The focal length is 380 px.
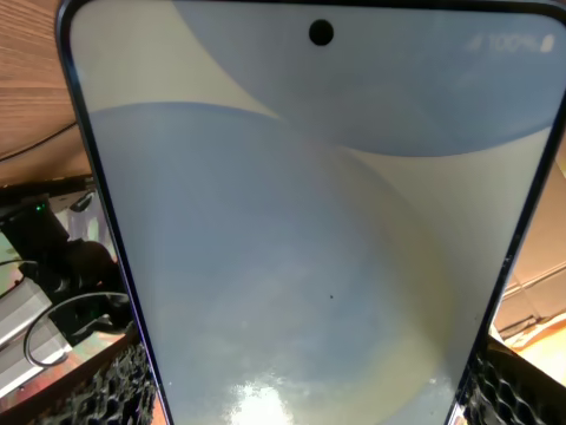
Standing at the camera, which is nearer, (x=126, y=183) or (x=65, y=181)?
(x=126, y=183)

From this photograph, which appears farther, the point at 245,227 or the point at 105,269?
the point at 105,269

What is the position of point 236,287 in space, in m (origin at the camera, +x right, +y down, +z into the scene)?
(-0.009, 0.015, 0.077)

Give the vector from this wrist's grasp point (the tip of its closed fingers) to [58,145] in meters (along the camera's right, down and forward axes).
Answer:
(-0.283, -0.116, 0.400)

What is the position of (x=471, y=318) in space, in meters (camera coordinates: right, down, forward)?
(0.039, 0.022, 0.075)

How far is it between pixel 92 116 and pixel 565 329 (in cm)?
120.7

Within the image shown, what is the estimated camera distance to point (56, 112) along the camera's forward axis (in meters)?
0.425

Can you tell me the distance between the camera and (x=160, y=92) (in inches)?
2.40

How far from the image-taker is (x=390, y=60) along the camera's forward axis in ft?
0.178

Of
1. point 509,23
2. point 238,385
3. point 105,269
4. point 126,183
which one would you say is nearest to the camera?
point 509,23

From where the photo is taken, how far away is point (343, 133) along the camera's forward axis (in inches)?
2.38

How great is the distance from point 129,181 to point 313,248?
0.035 metres

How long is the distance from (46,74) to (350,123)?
38.5cm

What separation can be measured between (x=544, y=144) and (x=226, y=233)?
0.182 feet

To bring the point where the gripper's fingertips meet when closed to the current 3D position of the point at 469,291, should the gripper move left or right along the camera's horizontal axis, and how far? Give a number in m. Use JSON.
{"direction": "right", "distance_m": 0.029}

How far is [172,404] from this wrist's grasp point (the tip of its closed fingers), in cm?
3.7

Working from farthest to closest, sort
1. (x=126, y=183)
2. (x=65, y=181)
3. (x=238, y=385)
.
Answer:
(x=65, y=181) > (x=238, y=385) > (x=126, y=183)

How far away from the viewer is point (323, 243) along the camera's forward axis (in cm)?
7.0

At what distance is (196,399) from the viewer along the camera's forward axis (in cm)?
9.5

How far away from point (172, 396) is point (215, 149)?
0.065m

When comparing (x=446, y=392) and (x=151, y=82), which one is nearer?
(x=151, y=82)

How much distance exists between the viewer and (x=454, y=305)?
0.074 m

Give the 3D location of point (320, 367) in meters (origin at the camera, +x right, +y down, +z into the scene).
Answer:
(0.008, 0.035, 0.086)

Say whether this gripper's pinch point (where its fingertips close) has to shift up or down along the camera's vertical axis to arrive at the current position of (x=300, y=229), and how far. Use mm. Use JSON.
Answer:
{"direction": "up", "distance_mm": 31}

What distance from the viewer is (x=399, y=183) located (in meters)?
0.063

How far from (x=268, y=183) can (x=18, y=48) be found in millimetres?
337

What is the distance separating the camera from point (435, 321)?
7.6 cm
